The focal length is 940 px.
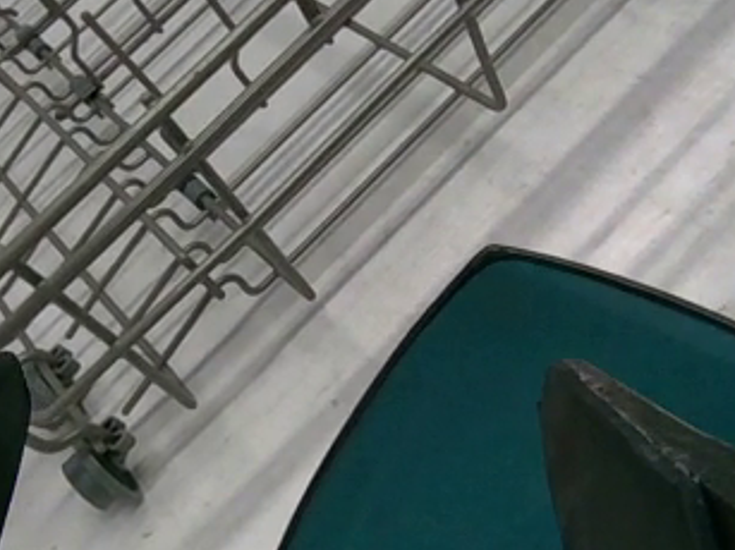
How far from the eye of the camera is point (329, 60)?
0.46 m

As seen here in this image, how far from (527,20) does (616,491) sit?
1.102 feet

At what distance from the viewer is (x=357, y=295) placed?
40.4 cm

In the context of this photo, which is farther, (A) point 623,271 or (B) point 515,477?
(A) point 623,271

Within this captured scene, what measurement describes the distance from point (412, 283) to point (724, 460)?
0.30m

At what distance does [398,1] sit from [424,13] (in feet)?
0.05

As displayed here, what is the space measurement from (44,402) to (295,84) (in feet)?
0.64

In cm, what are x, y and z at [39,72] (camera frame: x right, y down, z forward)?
(-19.9, -12.2, 55.7)

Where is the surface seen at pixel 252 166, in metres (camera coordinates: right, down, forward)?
(-0.055, -0.052, 0.446)

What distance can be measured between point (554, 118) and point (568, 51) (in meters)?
0.04

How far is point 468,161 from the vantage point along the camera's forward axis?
42.0cm

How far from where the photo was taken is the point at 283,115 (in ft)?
1.52

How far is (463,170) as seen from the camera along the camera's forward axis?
417 millimetres

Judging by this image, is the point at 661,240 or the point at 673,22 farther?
the point at 673,22

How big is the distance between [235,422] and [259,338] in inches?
1.55

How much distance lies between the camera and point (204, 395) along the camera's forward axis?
40.8 cm

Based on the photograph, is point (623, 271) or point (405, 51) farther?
point (405, 51)

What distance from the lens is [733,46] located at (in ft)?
1.30

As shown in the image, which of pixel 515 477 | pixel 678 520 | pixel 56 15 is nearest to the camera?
pixel 678 520

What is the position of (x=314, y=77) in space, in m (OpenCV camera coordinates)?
(-0.026, -0.097, 0.463)

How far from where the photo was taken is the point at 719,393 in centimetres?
27.4

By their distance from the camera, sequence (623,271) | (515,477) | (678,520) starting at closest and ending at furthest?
(678,520), (515,477), (623,271)

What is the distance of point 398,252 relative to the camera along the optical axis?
0.41 metres
